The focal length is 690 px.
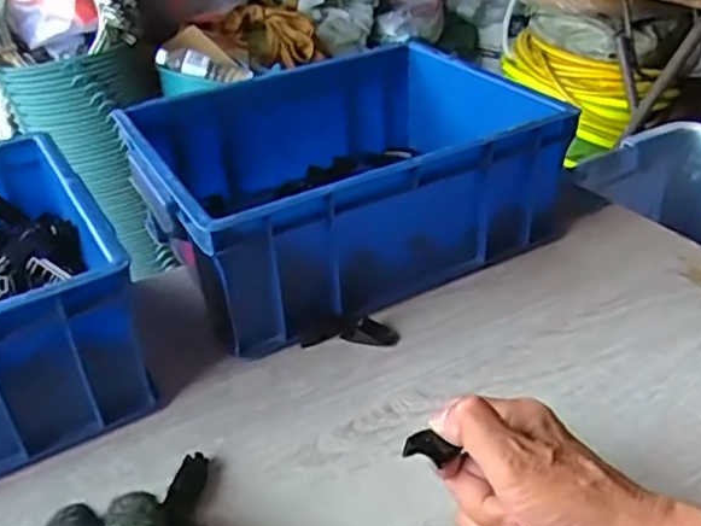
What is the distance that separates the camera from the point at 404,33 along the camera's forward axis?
8.298 ft

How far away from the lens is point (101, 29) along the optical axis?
1412 millimetres

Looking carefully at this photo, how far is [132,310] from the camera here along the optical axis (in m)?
0.45

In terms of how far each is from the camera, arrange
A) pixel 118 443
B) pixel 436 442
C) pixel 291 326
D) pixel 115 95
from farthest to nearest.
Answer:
pixel 115 95
pixel 291 326
pixel 118 443
pixel 436 442

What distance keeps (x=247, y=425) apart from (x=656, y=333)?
1.030ft

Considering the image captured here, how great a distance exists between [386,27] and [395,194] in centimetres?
213.7

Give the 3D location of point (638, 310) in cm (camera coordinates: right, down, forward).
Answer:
(23.2, 3.8, 55.9)

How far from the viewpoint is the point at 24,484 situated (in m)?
0.45

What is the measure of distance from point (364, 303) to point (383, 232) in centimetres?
6.1

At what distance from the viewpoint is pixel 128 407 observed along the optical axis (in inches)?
19.10

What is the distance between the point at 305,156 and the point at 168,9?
151.1 cm

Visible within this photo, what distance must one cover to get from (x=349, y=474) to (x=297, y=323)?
0.14 m

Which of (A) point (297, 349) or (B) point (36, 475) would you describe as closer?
(B) point (36, 475)

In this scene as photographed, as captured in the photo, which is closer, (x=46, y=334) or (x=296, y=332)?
(x=46, y=334)

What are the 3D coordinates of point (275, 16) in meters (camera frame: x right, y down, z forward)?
(-0.226, -0.746, 2.093)

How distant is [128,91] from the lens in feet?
4.79

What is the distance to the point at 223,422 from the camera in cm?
48.3

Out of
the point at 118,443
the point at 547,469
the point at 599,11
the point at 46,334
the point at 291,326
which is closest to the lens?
the point at 547,469

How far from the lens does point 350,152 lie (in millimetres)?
774

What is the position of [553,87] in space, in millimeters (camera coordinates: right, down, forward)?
(605, -524, 2068)

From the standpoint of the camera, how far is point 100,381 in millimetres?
463

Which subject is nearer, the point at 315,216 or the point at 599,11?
the point at 315,216

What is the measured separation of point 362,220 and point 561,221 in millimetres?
222
